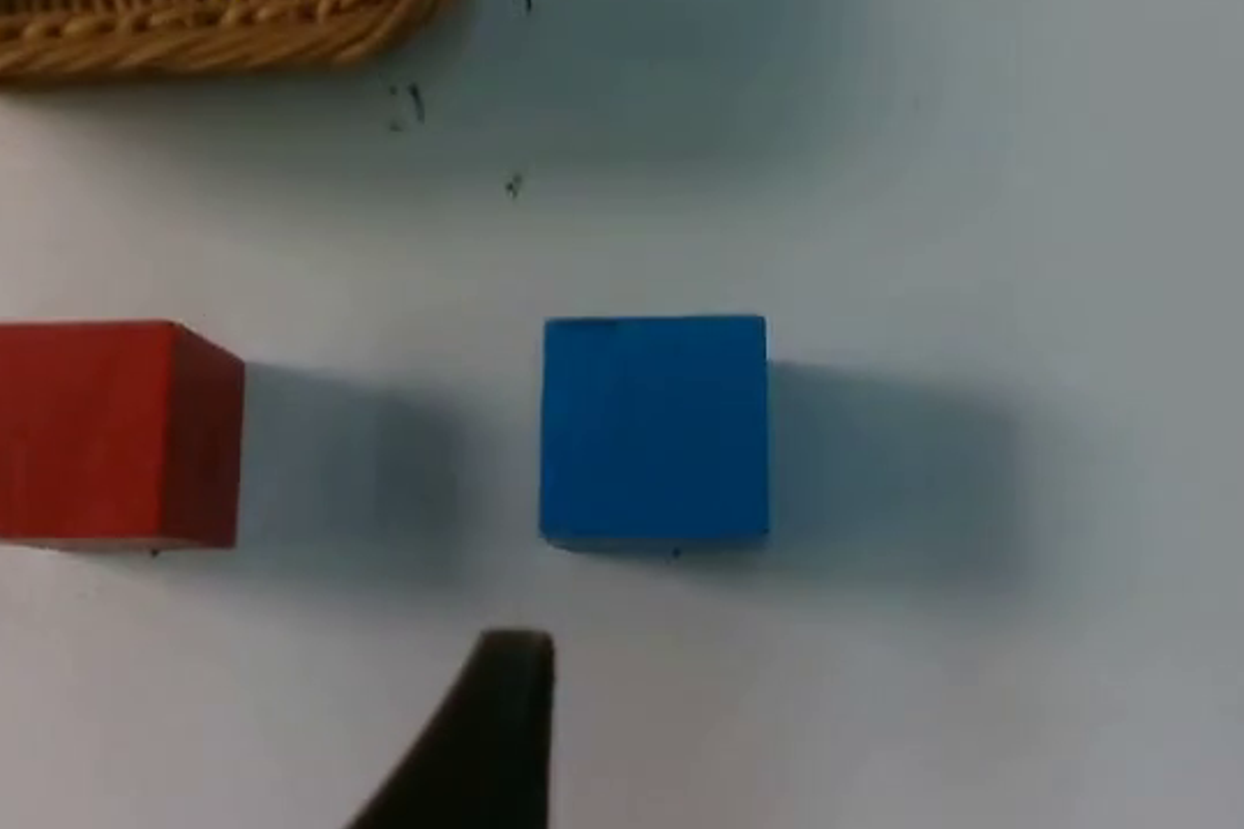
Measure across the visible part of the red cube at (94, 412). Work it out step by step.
Physical size ≈ 5.1 cm
Edge pixels: (91, 549), (97, 323)
Apparent size = √((97 − 91)² + (549 − 323)²) = 226 px
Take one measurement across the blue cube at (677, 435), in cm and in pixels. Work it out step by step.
Physical size ≈ 4.9 cm
Edge pixels: (541, 435), (769, 435)
Apparent size = 769 − 541 = 228 px
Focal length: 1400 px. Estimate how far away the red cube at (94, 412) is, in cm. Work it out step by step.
Distance from the camera = focal length × physical size / apparent size = 1400 × 5.1 / 226 = 31.6 cm
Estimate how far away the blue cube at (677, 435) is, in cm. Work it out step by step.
Distance from the camera = focal length × physical size / apparent size = 1400 × 4.9 / 228 = 30.1 cm
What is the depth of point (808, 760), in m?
0.336
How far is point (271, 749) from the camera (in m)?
0.347
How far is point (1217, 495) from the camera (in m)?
0.340
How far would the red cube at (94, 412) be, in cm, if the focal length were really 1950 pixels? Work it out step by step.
Distance from the camera = focal length × physical size / apparent size = 1950 × 5.1 / 226 = 44.0 cm
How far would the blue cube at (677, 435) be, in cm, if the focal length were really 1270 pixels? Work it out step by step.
Distance from the camera = focal length × physical size / apparent size = 1270 × 4.9 / 228 = 27.3 cm
